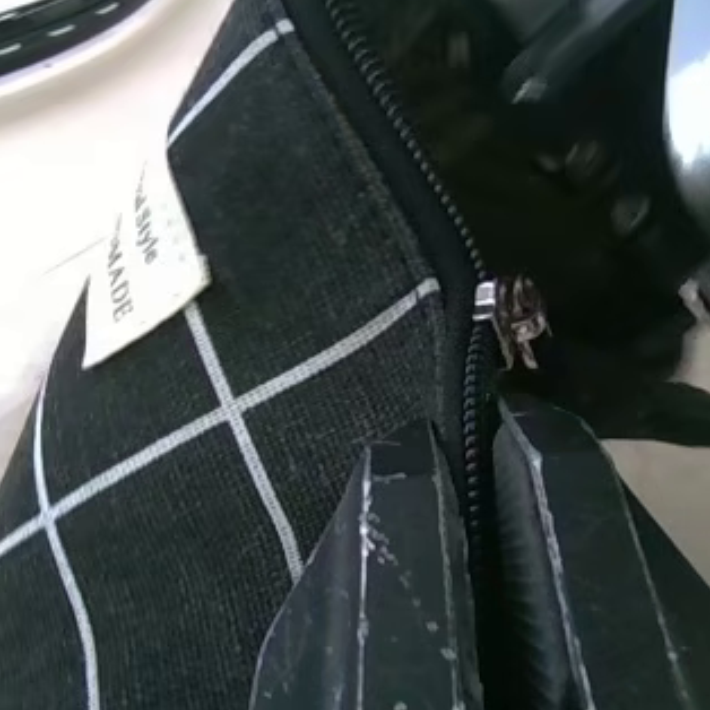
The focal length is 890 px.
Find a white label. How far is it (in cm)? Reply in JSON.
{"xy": [150, 274], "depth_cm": 13.3}
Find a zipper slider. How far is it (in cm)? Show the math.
Position in the image: (507, 301)
Endpoints: (511, 276), (511, 367)
Size in the image = 367 - 276 = 91 px
Actual size ≈ 1.0 cm
Distance from the camera = focal length × actual size / size in the image = 890 × 1.0 / 91 = 9.8 cm
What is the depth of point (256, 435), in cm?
11.2
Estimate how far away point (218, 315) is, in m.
0.12
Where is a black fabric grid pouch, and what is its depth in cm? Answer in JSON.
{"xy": [175, 478], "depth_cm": 11.7}
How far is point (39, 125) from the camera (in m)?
0.30
